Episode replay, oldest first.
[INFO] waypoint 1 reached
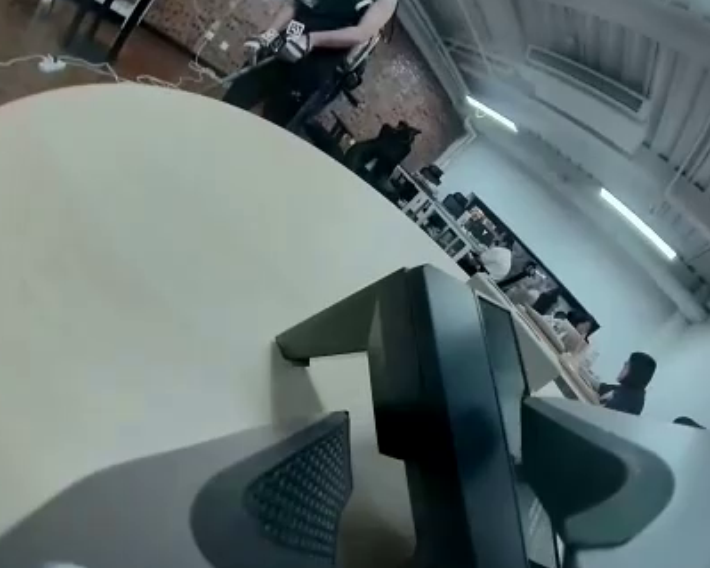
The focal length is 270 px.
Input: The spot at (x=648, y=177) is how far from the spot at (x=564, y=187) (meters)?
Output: 1.62 meters
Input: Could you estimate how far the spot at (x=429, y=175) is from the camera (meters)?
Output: 4.37 meters
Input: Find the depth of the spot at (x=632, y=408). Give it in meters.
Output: 0.96 meters
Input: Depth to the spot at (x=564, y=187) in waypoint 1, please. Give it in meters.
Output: 3.08 meters
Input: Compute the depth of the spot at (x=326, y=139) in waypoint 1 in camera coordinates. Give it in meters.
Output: 2.15 meters
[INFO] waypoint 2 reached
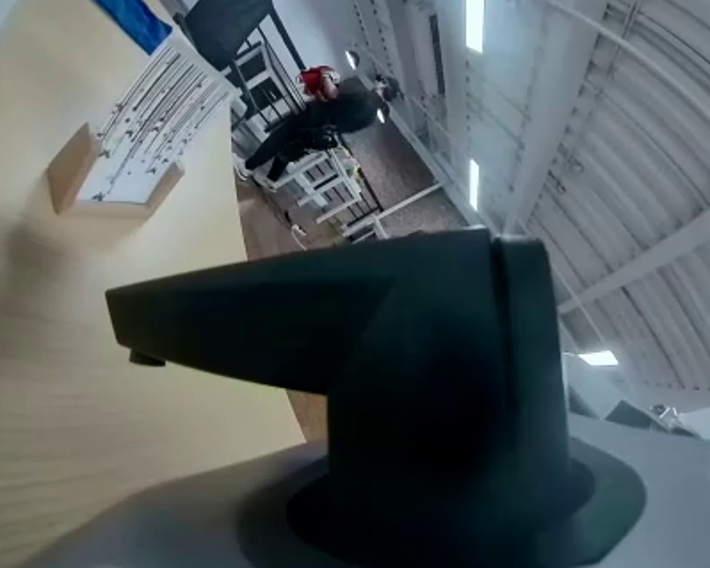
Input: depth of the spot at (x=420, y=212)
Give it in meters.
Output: 4.74 meters
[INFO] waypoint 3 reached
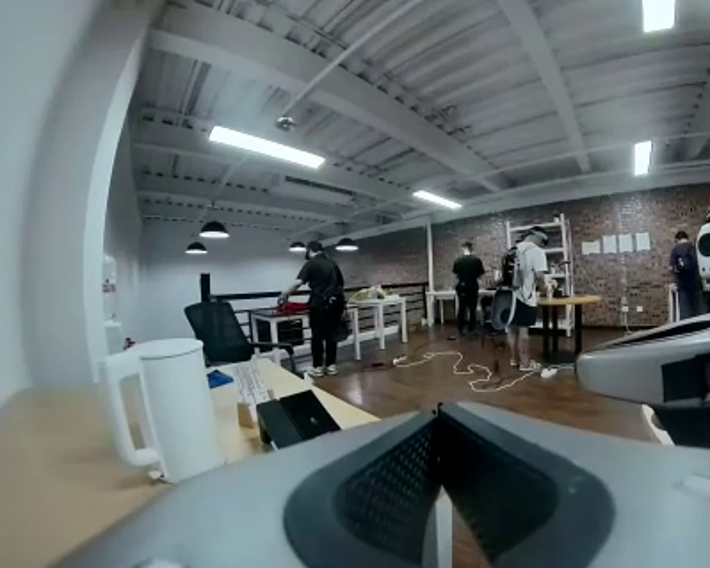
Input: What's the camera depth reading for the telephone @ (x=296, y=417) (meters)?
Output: 0.49 meters
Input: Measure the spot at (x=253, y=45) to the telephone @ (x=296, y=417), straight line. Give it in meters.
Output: 2.33 meters
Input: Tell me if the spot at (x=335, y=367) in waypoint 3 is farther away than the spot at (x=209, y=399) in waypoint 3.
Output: Yes
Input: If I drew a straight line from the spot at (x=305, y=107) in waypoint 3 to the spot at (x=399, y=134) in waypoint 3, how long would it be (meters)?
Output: 1.10 meters
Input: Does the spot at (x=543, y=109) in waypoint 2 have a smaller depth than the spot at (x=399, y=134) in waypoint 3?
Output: Yes
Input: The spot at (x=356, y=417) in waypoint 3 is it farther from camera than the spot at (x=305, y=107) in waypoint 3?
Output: No
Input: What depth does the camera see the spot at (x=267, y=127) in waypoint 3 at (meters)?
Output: 3.11 meters
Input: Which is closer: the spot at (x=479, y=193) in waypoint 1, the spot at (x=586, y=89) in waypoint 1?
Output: The spot at (x=586, y=89) in waypoint 1
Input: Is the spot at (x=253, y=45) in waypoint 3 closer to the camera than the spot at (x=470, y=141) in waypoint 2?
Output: Yes
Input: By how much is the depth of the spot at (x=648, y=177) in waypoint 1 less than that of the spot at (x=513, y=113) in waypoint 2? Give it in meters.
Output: 1.02 meters
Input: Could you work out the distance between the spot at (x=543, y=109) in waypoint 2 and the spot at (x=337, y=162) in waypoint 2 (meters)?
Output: 2.54 meters
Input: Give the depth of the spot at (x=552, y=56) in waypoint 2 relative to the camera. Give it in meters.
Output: 1.21 meters
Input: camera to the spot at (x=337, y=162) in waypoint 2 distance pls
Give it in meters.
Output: 3.43 meters
